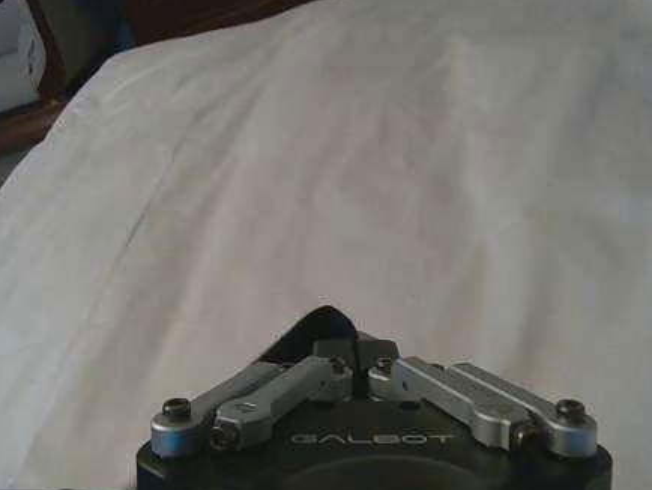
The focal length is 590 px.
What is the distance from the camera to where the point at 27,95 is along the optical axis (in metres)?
2.650

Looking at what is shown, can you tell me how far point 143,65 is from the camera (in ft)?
3.905

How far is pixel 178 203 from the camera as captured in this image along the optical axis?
69.5 centimetres

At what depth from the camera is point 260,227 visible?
0.608 meters

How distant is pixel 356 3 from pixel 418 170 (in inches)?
24.28

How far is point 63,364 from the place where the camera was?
0.540 metres

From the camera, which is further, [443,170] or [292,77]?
[292,77]

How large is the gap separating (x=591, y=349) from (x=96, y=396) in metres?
0.385

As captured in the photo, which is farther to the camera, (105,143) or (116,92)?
(116,92)

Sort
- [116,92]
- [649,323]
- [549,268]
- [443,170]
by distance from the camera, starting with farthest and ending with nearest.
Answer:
[116,92], [443,170], [549,268], [649,323]

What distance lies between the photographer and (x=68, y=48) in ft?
8.492

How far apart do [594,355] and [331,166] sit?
361mm

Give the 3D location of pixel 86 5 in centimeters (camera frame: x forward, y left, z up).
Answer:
(268.3, 112.1, 112.3)

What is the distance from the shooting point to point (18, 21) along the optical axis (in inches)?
119.93

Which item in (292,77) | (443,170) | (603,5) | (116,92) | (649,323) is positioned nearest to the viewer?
(649,323)

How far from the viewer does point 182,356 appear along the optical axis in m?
0.506

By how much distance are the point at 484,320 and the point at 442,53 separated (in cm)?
48.6

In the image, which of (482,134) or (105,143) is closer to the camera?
(482,134)

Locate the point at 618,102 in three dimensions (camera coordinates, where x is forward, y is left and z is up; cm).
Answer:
(53.9, -27.2, 13.2)

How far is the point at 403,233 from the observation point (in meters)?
0.523

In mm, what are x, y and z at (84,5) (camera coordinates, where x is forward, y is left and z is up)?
(2683, 1128, 1123)

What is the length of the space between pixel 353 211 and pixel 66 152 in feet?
2.091

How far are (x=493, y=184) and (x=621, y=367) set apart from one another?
0.211 m
